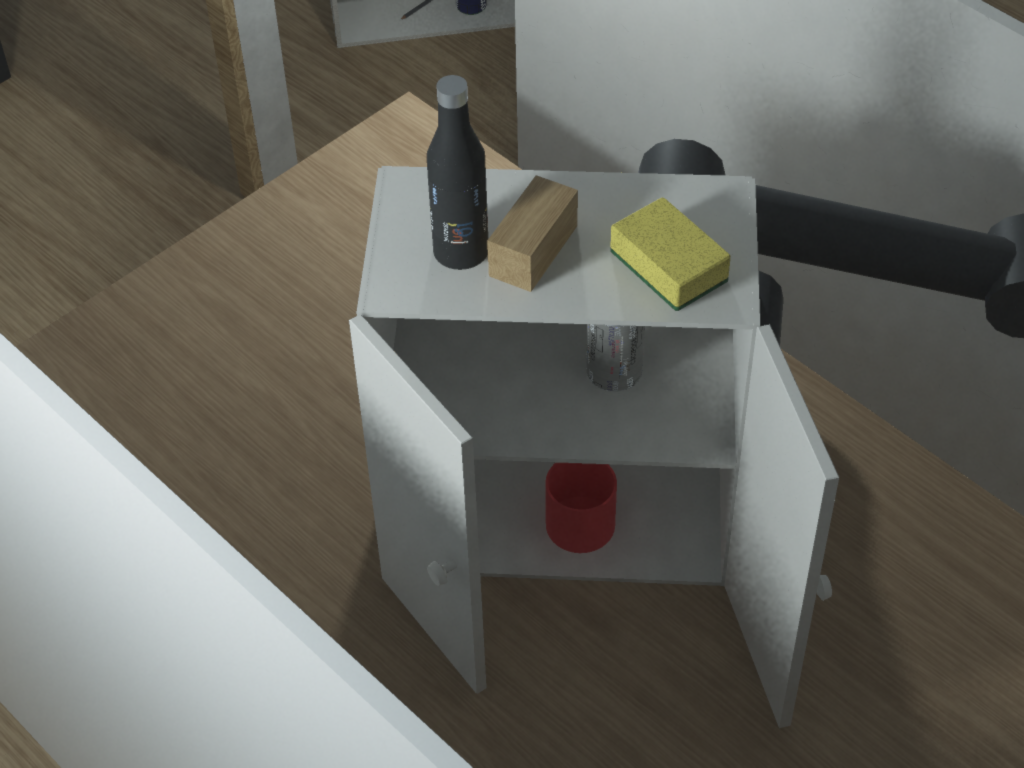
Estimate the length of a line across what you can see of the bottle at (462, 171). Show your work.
Physical size ≈ 5.9 cm
Edges: (427, 174), (485, 170)
Apparent size = sqrt((485 - 427)^2 + (174 - 170)^2) = 58 px
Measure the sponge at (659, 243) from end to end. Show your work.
Physical size ≈ 12.0 cm
Edges: (629, 215), (711, 291)
Apparent size = sqrt((711 - 629)^2 + (291 - 215)^2) = 112 px
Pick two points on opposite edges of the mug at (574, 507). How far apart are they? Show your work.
Physical size ≈ 8.4 cm
Edges: (546, 507), (615, 507)
Apparent size = 615 - 546 = 69 px
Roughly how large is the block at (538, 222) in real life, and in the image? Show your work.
Physical size ≈ 12.4 cm
Edges: (499, 279), (565, 185)
Apparent size = sqrt((565 - 499)^2 + (279 - 185)^2) = 115 px
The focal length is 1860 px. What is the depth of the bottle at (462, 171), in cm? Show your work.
Distance = focal length * physical size / apparent size = 1860 * 5.9 / 58 = 189.2 cm
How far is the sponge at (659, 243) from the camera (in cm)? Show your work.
Distance = focal length * physical size / apparent size = 1860 * 12.0 / 112 = 199.3 cm
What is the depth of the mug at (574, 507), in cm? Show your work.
Distance = focal length * physical size / apparent size = 1860 * 8.4 / 69 = 226.4 cm
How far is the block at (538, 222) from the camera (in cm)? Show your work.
Distance = focal length * physical size / apparent size = 1860 * 12.4 / 115 = 200.6 cm
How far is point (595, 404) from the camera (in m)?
2.164
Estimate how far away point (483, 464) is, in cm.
241.0
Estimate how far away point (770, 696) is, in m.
2.172
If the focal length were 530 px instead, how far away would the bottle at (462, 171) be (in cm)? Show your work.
Distance = focal length * physical size / apparent size = 530 * 5.9 / 58 = 53.9 cm
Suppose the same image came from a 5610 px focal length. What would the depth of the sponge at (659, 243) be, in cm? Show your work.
Distance = focal length * physical size / apparent size = 5610 * 12.0 / 112 = 601.1 cm
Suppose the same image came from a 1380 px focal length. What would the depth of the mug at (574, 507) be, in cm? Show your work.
Distance = focal length * physical size / apparent size = 1380 * 8.4 / 69 = 168.0 cm
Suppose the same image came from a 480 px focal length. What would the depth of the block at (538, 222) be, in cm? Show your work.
Distance = focal length * physical size / apparent size = 480 * 12.4 / 115 = 51.8 cm
